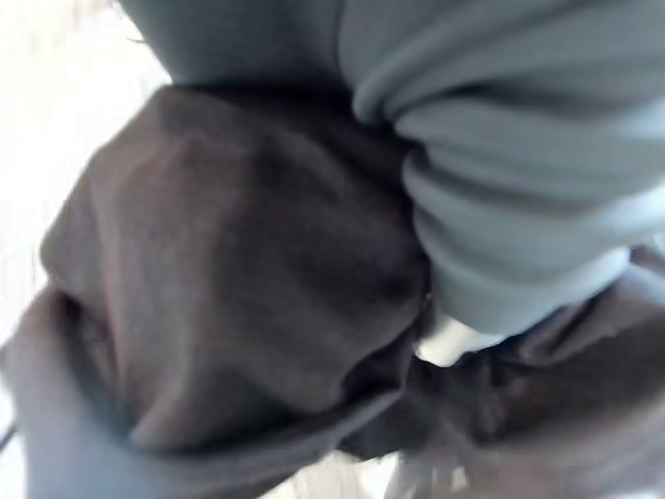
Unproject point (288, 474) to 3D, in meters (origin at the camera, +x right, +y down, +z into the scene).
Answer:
(-0.014, 0.058, 0.084)

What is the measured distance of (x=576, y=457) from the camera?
10.8 centimetres

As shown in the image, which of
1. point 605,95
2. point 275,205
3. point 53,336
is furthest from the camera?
point 53,336

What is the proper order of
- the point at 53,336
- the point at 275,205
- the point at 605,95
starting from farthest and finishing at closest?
the point at 53,336 > the point at 275,205 > the point at 605,95

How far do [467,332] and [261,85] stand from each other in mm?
77

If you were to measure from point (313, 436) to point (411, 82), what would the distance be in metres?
0.08

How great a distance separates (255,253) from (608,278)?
0.251 ft

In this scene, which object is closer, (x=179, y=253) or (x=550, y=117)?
(x=550, y=117)

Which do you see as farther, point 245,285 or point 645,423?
point 645,423

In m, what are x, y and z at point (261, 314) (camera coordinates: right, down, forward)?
(-0.018, 0.012, 0.070)

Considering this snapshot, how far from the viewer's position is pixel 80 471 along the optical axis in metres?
0.08

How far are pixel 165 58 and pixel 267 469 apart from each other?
0.316 ft

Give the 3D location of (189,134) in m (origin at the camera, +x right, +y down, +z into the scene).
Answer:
(-0.033, -0.027, 0.069)

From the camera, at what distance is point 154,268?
0.07 m

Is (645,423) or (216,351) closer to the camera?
(216,351)

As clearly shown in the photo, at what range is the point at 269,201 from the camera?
0.225 feet

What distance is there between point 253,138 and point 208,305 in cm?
3.7

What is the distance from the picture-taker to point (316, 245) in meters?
0.07

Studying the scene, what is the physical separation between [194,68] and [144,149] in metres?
0.02

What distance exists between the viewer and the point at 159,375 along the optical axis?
77 millimetres

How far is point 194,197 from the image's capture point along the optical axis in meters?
0.07

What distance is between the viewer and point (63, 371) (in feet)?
0.29

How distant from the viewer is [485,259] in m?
0.06
